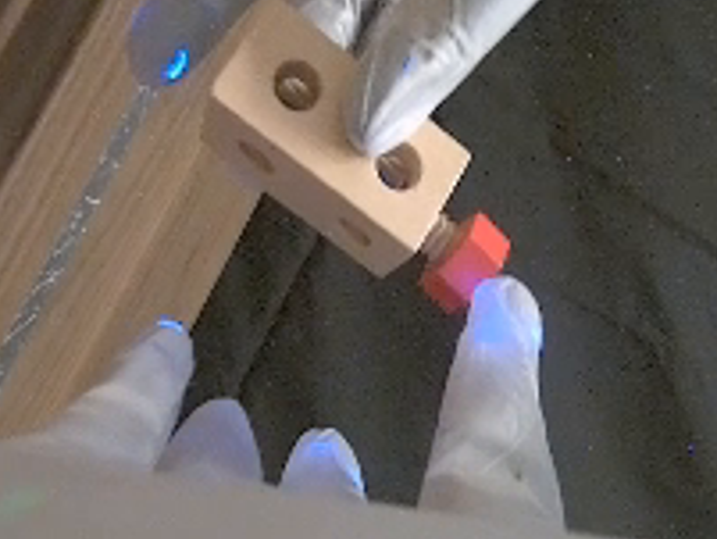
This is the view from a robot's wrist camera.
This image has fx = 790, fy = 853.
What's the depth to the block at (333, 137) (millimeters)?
The block at (333, 137) sits about 201 mm away.
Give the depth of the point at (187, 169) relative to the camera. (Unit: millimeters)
The camera is 444 mm from the point at (187, 169).
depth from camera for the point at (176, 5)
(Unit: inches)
Approximately 9.5 in.
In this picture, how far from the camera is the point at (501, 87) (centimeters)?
Approximately 65.0 cm.
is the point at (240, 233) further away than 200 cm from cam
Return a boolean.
False
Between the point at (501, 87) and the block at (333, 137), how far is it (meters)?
Best guess: 0.477 m.
